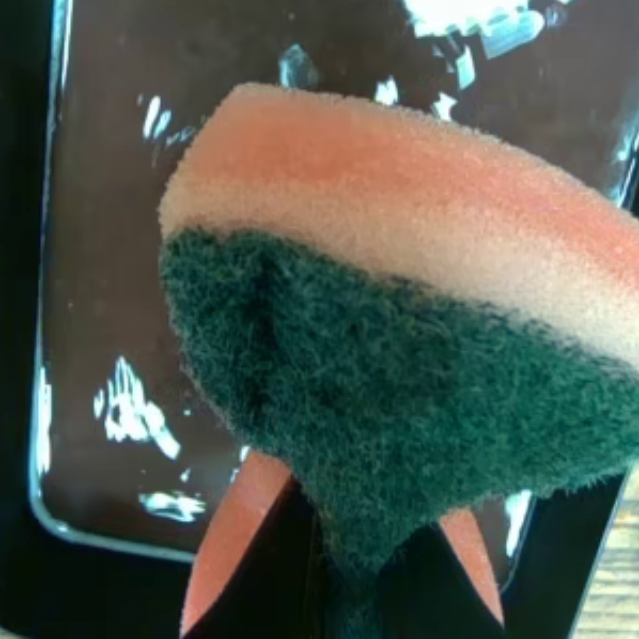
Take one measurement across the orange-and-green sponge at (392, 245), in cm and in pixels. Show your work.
Real span ≈ 4.4 cm
Edge pixels: (307, 92), (528, 488)
Span in the image = √((528 - 307)² + (488 - 92)²) = 453 px
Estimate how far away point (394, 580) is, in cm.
6.4
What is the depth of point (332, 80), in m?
0.20
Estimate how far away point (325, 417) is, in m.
0.07
